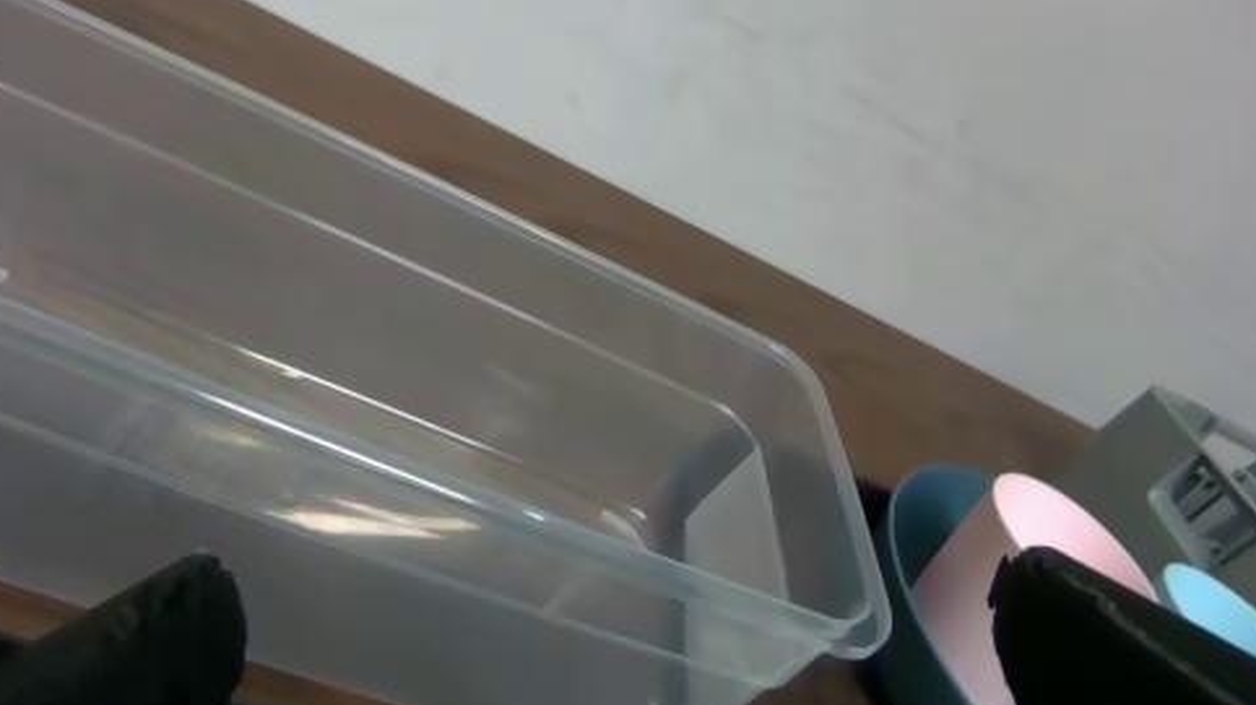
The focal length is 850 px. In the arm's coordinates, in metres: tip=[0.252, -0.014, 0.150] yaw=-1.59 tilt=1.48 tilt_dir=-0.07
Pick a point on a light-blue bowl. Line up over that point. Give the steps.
Light-blue bowl: at (1197, 597)
Spot straight below the gripper: below the image
Gap right in the image: about 0.335 m
Gap up in the image: about 0.178 m
Image right, in the arm's axes = (cos(yaw), sin(yaw)) = (cos(-1.59), sin(-1.59)) = (-0.019, -1.000)
Image up, in the arm's axes = (-sin(yaw), cos(yaw)) = (1.000, -0.019)
Move = gap right * image right + gap up * image up = 0.335 * (-0.019, -1.000) + 0.178 * (1.000, -0.019) = (0.172, -0.338) m
Target = tip + move = (0.252, -0.014) + (0.172, -0.338) = (0.424, -0.352) m
Length of the move = sqrt(0.172^2 + (-0.338)^2) = 0.379 m
Lined up to begin with (within 0.02 m)? 0.379 >= 0.02, so no
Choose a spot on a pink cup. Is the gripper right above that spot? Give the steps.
Pink cup: at (955, 591)
Spot straight below the gripper: below the image
Gap right in the image: about 0.213 m
Gap up in the image: about 0.156 m
Image right, in the arm's axes = (cos(yaw), sin(yaw)) = (cos(-1.59), sin(-1.59)) = (-0.019, -1.000)
Image up, in the arm's axes = (-sin(yaw), cos(yaw)) = (1.000, -0.019)
Move = gap right * image right + gap up * image up = 0.213 * (-0.019, -1.000) + 0.156 * (1.000, -0.019) = (0.152, -0.216) m
Target = tip + move = (0.252, -0.014) + (0.152, -0.216) = (0.404, -0.230) m
Length of the move = sqrt(0.152^2 + (-0.216)^2) = 0.264 m
Lined up (within 0.02 m)? 0.264 >= 0.02, so no
